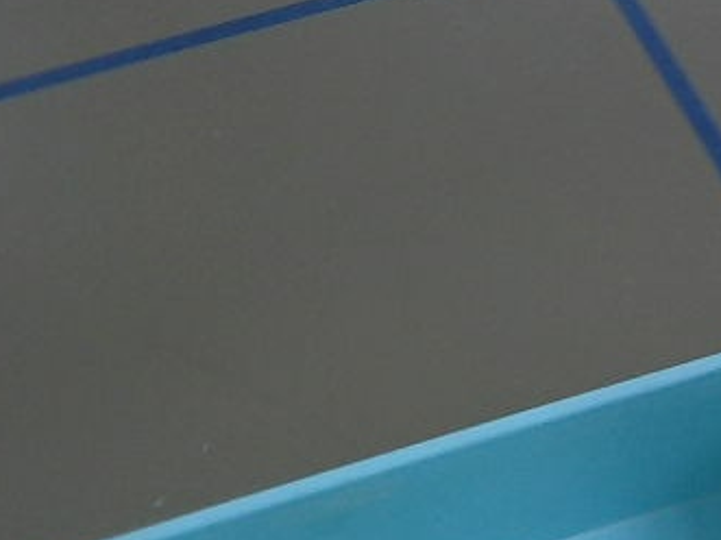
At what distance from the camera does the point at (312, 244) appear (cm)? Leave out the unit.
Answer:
40.6
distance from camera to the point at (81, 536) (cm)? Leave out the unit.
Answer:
35.1
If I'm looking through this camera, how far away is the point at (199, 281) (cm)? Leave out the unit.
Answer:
40.0
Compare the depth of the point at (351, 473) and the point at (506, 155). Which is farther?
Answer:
point at (506, 155)
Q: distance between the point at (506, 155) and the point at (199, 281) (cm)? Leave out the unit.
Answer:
13.8
